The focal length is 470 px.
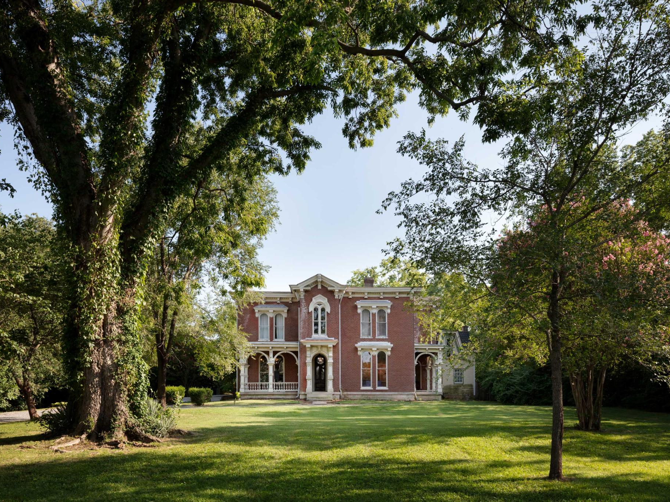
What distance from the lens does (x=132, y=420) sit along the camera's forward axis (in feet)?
38.4

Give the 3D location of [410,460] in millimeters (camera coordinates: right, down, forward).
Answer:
(1669, 4637, 10387)

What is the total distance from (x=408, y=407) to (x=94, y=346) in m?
18.9

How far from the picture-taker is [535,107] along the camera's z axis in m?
9.00

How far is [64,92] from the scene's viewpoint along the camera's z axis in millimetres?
11247

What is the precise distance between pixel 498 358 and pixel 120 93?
45.1ft

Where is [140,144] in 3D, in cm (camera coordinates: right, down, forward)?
(-498, -274, 1208)

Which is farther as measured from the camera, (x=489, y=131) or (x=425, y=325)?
(x=425, y=325)

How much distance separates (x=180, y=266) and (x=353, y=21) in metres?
12.9

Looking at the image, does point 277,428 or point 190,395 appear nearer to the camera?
point 277,428

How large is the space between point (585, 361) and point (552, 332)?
223 inches

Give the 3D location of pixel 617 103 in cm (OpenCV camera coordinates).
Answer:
(520, -271, 863)

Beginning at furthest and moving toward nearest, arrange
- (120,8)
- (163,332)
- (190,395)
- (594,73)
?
(190,395)
(163,332)
(120,8)
(594,73)

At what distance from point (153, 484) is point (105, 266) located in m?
5.17

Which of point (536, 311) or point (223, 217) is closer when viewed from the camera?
point (536, 311)

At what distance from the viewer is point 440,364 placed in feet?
60.8

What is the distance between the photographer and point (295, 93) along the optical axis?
13.5 meters

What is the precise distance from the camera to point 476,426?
16061mm

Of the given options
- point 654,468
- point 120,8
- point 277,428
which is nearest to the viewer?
point 654,468

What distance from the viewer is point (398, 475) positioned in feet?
29.7

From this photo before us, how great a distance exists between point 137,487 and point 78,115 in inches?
358

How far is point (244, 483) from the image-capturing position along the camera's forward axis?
8.31 metres

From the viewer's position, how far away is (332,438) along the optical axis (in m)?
13.1
